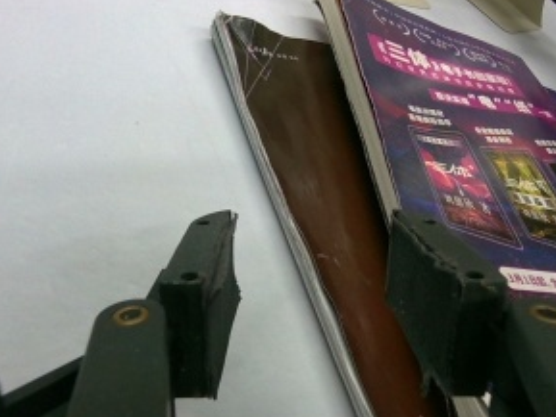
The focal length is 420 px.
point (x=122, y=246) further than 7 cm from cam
yes
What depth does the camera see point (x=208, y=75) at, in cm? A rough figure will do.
21 cm
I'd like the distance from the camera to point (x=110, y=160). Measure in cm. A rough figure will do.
16 cm
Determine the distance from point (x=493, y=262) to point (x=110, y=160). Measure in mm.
155 mm
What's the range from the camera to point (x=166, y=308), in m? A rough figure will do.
0.07 m
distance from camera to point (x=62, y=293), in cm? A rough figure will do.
12 cm
